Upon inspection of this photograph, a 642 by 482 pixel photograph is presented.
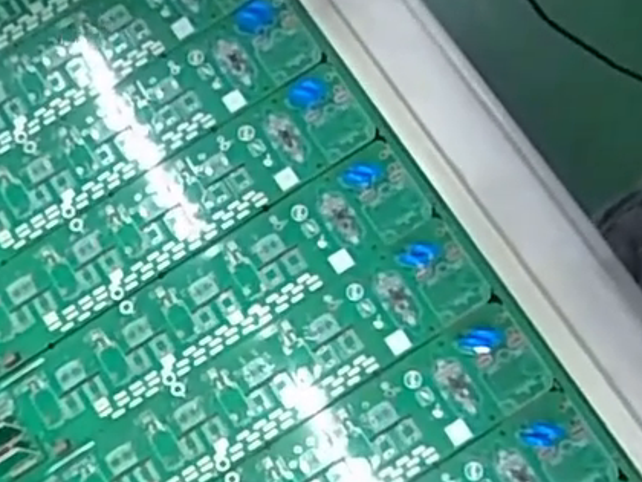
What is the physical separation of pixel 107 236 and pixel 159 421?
0.307 ft

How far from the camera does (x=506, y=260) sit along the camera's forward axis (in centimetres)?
40.1

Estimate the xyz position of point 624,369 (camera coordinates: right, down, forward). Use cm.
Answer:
(13.4, 5.7, 38.7)

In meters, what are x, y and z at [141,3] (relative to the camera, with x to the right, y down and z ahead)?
(-0.093, -0.122, 0.451)

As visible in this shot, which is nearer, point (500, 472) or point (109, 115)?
point (500, 472)

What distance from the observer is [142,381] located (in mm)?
406

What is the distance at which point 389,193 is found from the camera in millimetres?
422

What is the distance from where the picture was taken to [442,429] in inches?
15.53

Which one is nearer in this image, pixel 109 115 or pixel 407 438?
pixel 407 438

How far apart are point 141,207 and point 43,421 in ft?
0.369

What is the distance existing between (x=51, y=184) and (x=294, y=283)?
13.2 centimetres

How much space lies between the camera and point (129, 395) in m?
0.405

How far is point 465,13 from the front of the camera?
948mm

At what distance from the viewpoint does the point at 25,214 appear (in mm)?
428

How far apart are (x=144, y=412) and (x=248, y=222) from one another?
0.103 metres

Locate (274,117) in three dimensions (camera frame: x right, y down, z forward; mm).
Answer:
(-23, -61, 434)

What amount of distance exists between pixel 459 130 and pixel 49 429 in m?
0.239

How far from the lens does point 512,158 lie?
0.403 m

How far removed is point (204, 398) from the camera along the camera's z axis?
1.322 feet

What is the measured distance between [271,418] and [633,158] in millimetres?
727
